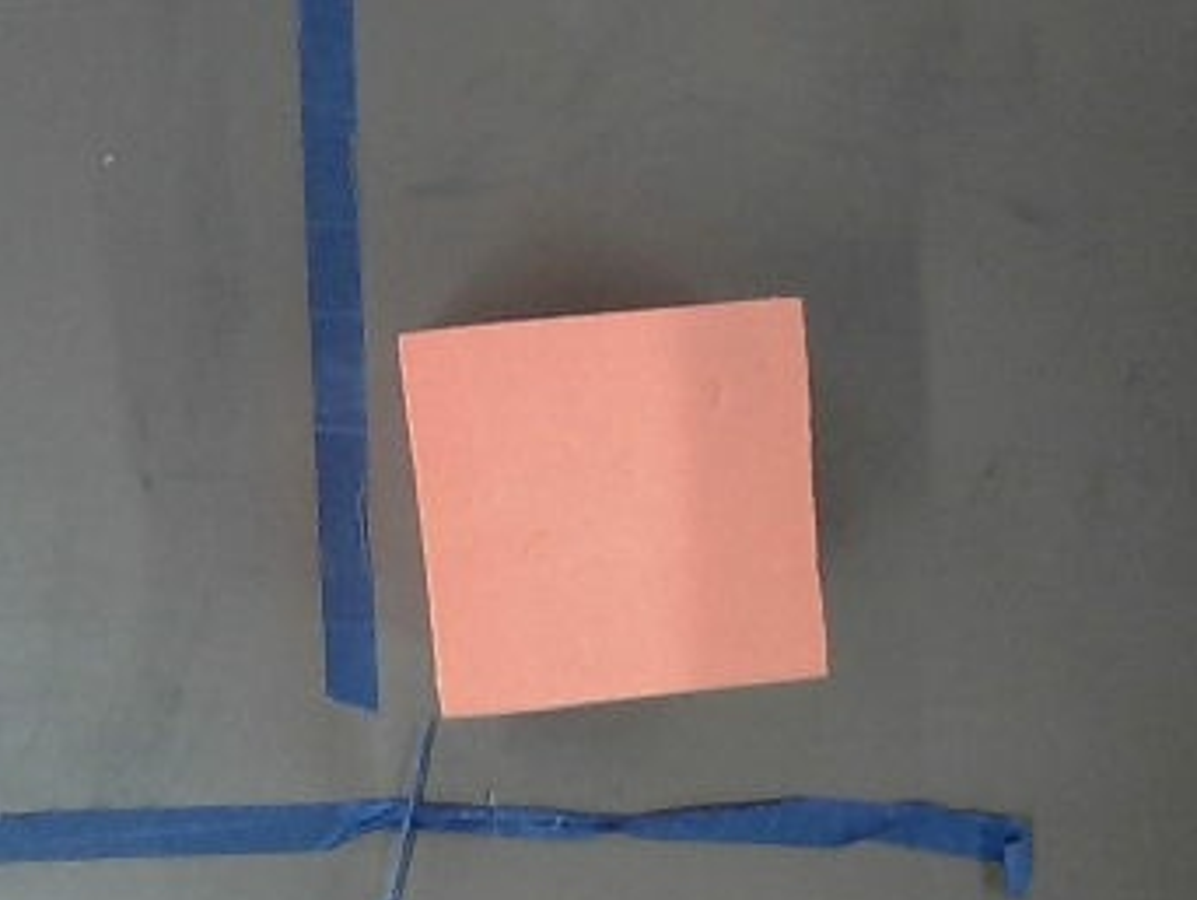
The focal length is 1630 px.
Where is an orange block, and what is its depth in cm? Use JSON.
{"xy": [610, 464], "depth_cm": 24.6}
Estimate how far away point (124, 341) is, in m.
0.294
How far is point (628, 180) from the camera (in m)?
0.295
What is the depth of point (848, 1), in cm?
29.1
